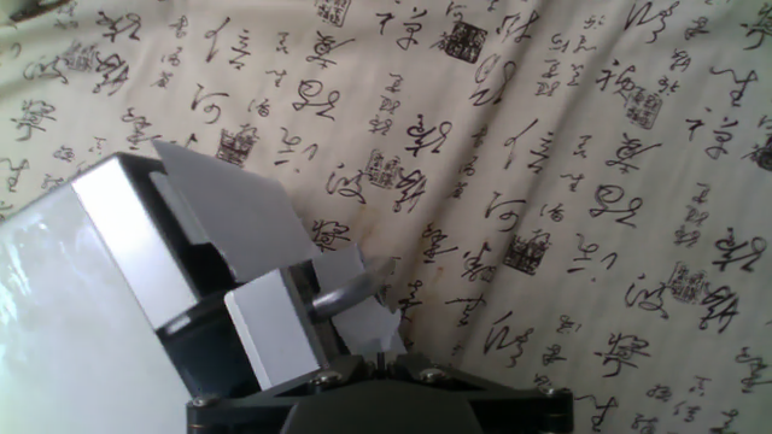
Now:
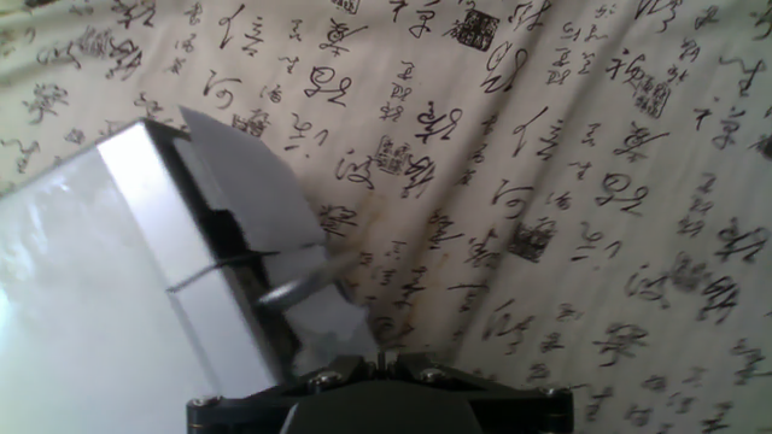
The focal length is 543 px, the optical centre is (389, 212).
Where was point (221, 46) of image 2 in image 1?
[207, 59]
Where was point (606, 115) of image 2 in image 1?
[597, 126]
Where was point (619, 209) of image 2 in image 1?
[613, 220]
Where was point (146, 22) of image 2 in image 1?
[132, 35]
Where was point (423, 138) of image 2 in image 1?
[414, 151]
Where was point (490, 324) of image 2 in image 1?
[489, 338]
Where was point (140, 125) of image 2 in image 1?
[115, 160]
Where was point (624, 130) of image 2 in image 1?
[615, 142]
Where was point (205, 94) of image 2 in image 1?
[193, 109]
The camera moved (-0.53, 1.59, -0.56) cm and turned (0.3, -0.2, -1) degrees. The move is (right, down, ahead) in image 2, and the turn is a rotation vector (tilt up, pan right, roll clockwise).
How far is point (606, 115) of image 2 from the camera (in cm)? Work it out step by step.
Match in image 1: (597, 126)
Lens distortion: small
Corrected for the turn = (597, 126) rotated by (-0.3, 0.2, 1) degrees = (600, 132)
Parallax in y = 132 - 115 = 17 px
Pixels from centre = 132 - 212 = -80 px
Depth = (focal length · move down - pixels from centre · move ahead) / parallax = (543 · 1.59 - (-80) · (-0.56)) / 17 = (863.37 - 44.8) / 17 = 818.57 / 17 = 48.2 cm
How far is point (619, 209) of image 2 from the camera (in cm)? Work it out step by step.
Match in image 1: (613, 220)
Lens distortion: small
Corrected for the turn = (613, 220) rotated by (-0.3, 0.2, 1) degrees = (615, 227)
Parallax in y = 227 - 209 = 18 px
Pixels from centre = 227 - 212 = 15 px
Depth = (focal length · move down - pixels from centre · move ahead) / parallax = (543 · 1.59 - 15 · (-0.56)) / 18 = (863.37 - (-8.4)) / 18 = 871.77 / 18 = 48.4 cm
